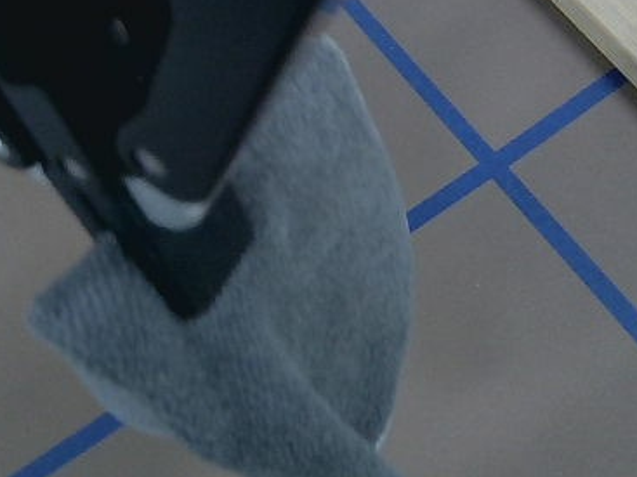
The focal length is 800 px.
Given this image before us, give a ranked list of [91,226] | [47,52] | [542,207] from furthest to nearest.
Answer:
[542,207] > [91,226] > [47,52]

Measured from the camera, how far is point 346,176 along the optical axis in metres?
0.197

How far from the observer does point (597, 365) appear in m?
0.363

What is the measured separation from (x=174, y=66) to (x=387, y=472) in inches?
5.19

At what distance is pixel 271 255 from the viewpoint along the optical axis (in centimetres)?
17.4

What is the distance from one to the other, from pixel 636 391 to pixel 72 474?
25.3 centimetres

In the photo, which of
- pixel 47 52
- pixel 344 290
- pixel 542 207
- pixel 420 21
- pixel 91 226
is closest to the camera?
pixel 47 52

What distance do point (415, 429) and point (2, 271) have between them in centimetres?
22.0

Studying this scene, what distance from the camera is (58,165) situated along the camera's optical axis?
118 millimetres

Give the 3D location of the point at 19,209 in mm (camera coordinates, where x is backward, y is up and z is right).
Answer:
(-419, 15, -158)

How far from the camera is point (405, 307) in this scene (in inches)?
9.02

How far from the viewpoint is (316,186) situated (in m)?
0.188

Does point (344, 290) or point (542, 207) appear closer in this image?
point (344, 290)

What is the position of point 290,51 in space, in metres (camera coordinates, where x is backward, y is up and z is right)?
(-0.077, 0.018, -0.003)

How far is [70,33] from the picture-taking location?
96mm

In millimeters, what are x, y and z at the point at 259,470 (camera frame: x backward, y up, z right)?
(-167, -47, -12)

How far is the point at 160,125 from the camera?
9.9 cm

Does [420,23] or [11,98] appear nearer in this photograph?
[11,98]

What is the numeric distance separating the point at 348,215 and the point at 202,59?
4.69 inches

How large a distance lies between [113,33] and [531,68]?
0.348 meters

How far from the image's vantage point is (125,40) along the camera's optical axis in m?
0.100

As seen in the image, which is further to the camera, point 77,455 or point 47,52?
point 77,455

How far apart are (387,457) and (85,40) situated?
294 mm
